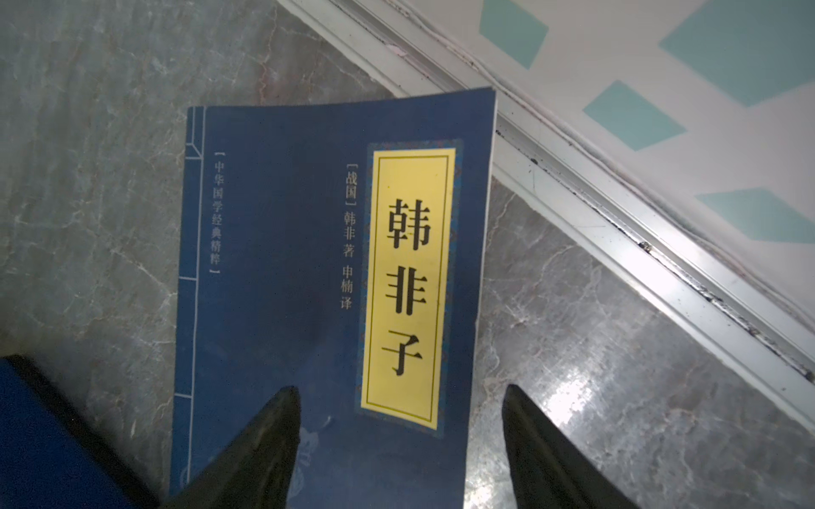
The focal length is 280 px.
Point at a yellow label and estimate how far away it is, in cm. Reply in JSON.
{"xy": [411, 193], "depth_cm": 10.1}
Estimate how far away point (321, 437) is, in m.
0.12
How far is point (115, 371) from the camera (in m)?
0.14
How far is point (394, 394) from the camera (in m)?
0.11
